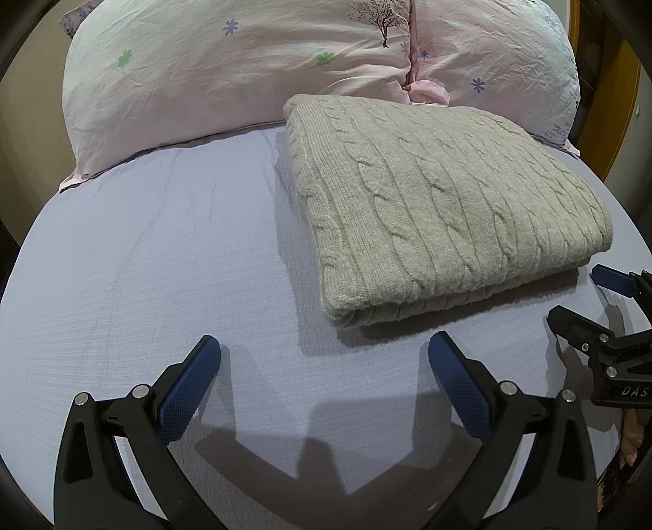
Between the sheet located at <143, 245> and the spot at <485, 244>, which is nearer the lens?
spot at <485, 244>

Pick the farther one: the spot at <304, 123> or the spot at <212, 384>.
spot at <304, 123>

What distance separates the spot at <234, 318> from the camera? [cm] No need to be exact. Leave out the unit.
11

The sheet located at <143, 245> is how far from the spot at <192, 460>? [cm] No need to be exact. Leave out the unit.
13

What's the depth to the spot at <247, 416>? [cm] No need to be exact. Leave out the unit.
9

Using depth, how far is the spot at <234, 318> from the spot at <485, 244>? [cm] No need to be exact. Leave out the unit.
12

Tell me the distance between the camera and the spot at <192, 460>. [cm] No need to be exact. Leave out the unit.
7

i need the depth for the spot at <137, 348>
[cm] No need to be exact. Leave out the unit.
10

